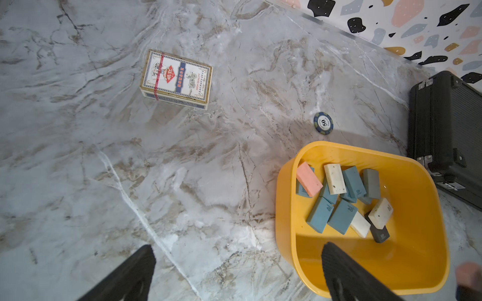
Prompt: Could the fingertips reach the blue eraser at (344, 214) only by traveling more than 90 millimetres in a straight line?
Response: Yes.

Prompt: Which lateral direction should the end effector move to get clear of the storage box at (176, 78)?
Response: Right.

Prompt: Which horizontal direction in the frame leads the poker chip to the storage box at (176, 78)?
Response: Left.

Prompt: Down or up in the picture: which way must the blue eraser go to end up at the storage box at (176, 78)?
Response: Up.

Prompt: Which vertical direction in the image is the blue eraser from the poker chip? Answer up or down.
Response: Down.

